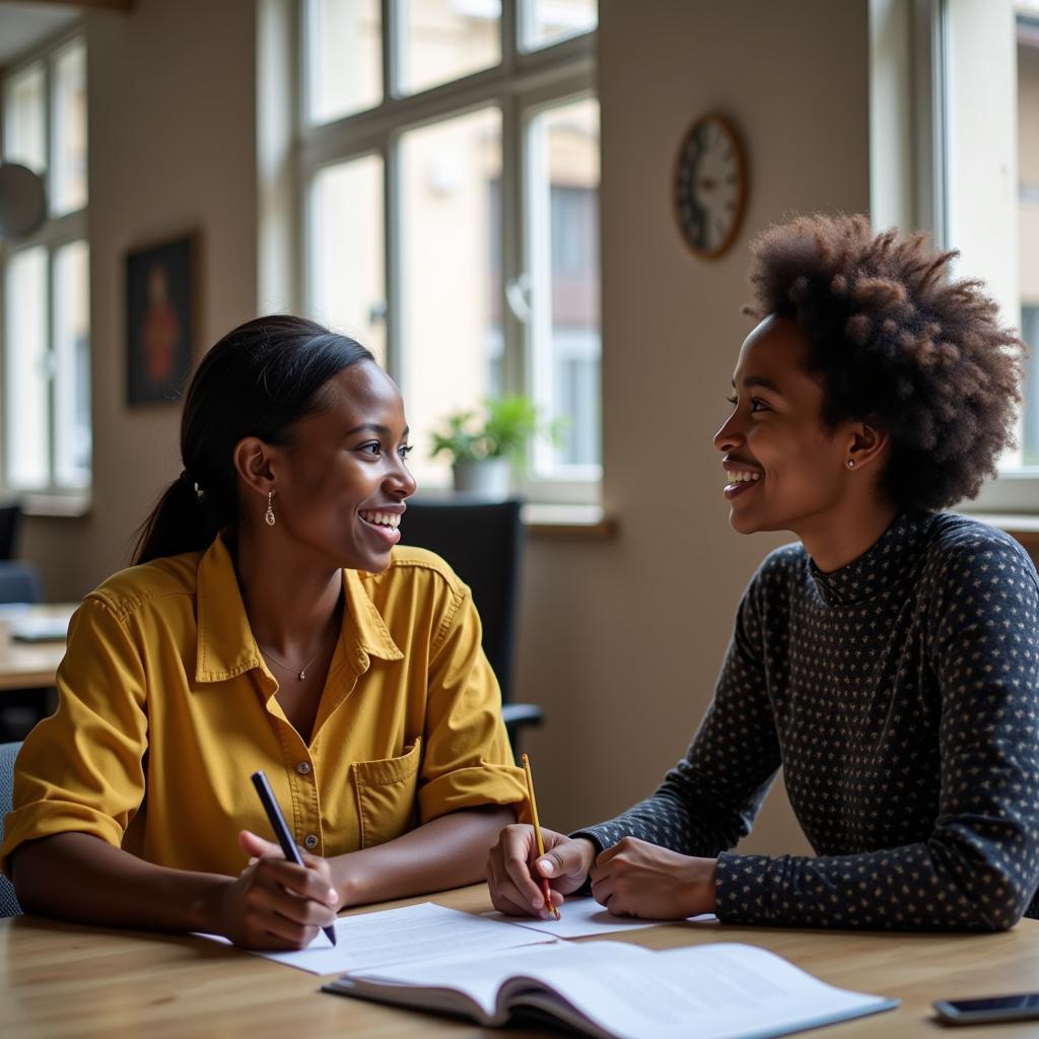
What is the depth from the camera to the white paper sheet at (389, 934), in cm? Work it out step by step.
Opposite edges: (266, 954), (521, 922)
Physical size parallel to the image plane ≈ 23.2 cm
Apparent size = sqrt((521 - 266)^2 + (954 - 922)^2) = 257 px
Focal length ≈ 1500 px
Depth = focal length * physical size / apparent size = 1500 * 23.2 / 257 = 135.4 cm
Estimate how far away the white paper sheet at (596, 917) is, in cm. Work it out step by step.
Opposite edges: (481, 915), (717, 923)
Physical size parallel to the image plane ≈ 22.1 cm
Apparent size = sqrt((717 - 481)^2 + (923 - 915)^2) = 236 px
Depth = focal length * physical size / apparent size = 1500 * 22.1 / 236 = 140.5 cm
